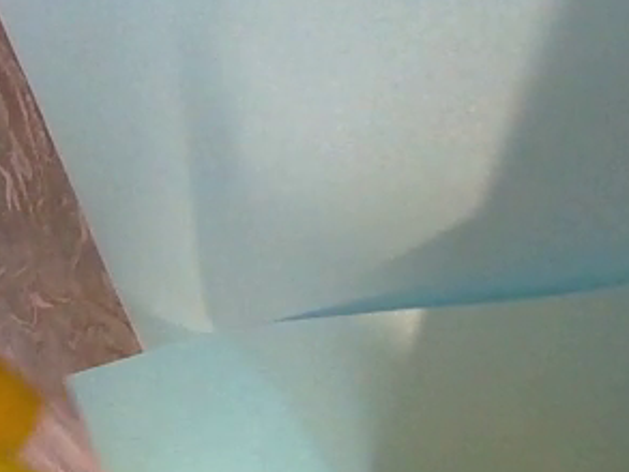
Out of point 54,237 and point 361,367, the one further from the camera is point 54,237.
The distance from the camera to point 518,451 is 7.2 centimetres.
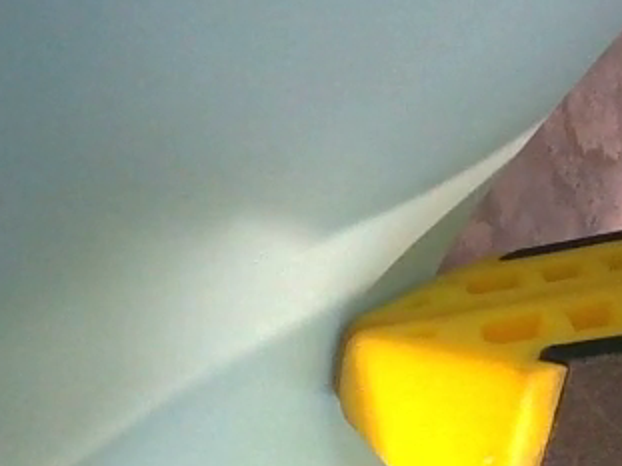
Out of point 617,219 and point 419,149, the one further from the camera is point 617,219.
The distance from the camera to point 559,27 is 15.5 centimetres.
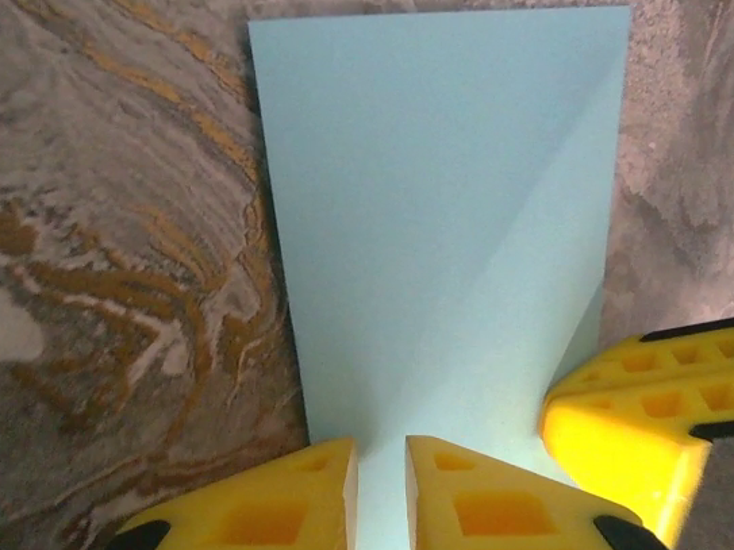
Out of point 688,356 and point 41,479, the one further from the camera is point 688,356.
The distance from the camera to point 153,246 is 6.7 centimetres.
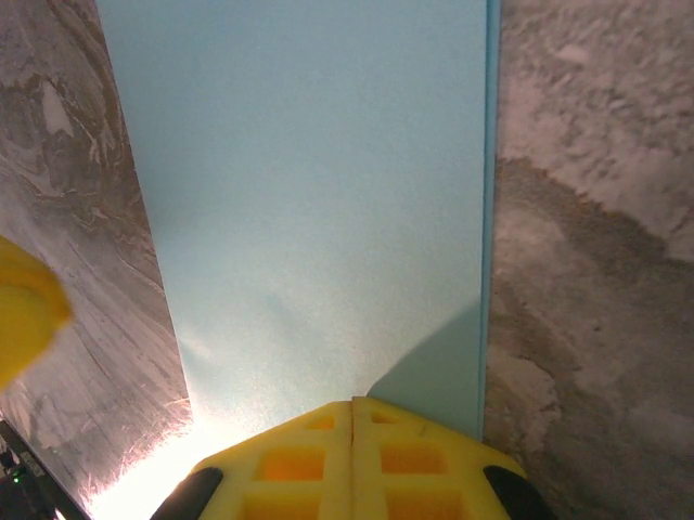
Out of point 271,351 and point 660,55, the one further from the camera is point 271,351.
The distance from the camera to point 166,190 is 11.6 centimetres.
